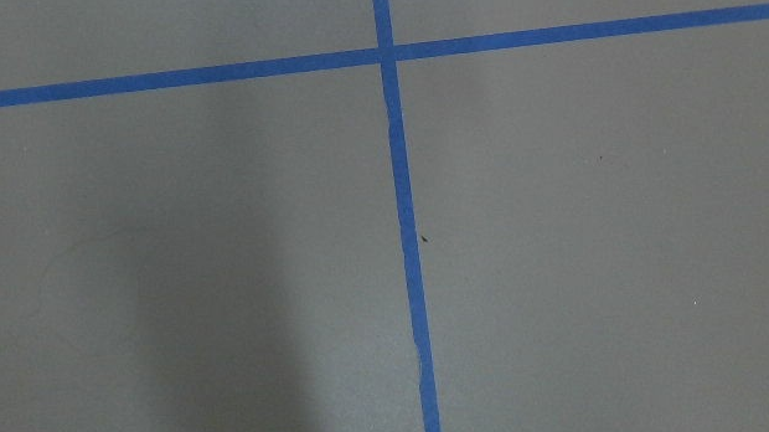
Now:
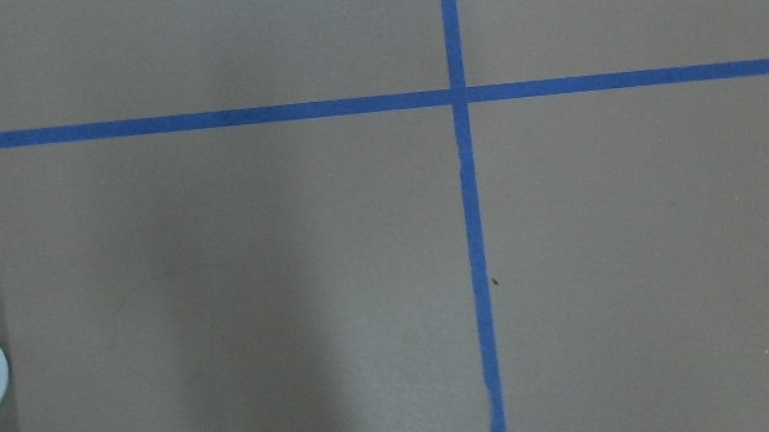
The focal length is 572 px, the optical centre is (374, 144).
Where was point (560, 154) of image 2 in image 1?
[488, 111]
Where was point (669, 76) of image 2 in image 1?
[597, 32]
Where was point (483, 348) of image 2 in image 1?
[413, 305]
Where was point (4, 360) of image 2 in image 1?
out of view
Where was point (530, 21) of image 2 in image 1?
out of view
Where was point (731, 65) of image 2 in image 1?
[659, 20]
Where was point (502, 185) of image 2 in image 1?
[431, 143]
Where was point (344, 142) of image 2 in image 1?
[272, 101]
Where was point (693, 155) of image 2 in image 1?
[623, 111]
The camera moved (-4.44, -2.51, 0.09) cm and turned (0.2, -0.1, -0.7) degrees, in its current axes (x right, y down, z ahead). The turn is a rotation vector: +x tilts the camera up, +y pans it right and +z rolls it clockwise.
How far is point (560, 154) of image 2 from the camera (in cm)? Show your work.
Same point in image 1: (488, 111)
Lens distortion: small
Without the rotation = (488, 111) rotated by (-0.2, 0.1, 0.7) degrees = (489, 114)
Parallax in x = 489 - 560 = -71 px
Pixels from centre = 489 - 374 = 115 px
Depth = (focal length * move right - pixels from centre * move ahead) / parallax = (572 * (-4.44) - 115 * 0.09) / (-71) = (-2539.68 - 10.35) / (-71) = -2550.03 / (-71) = 35.9 cm
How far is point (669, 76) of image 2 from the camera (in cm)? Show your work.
Same point in image 1: (597, 32)
Lens distortion: small
Without the rotation = (597, 32) rotated by (-0.2, 0.1, 0.7) degrees = (599, 37)
Parallax in x = 599 - 669 = -70 px
Pixels from centre = 599 - 374 = 225 px
Depth = (focal length * move right - pixels from centre * move ahead) / parallax = (572 * (-4.44) - 225 * 0.09) / (-70) = (-2539.68 - 20.25) / (-70) = -2559.93 / (-70) = 36.6 cm
